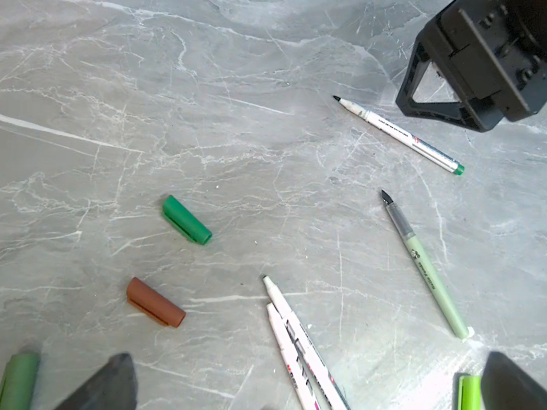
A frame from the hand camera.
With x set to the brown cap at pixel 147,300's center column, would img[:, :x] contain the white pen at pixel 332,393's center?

No.

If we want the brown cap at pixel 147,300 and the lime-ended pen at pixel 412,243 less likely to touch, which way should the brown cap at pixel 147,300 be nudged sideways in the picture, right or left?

Left.

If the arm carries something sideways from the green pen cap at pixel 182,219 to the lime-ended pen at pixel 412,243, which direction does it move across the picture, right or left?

Right.

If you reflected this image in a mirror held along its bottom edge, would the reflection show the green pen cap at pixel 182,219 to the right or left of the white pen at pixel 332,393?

Left.

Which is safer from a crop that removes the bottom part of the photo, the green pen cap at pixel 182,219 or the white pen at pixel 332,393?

The green pen cap.

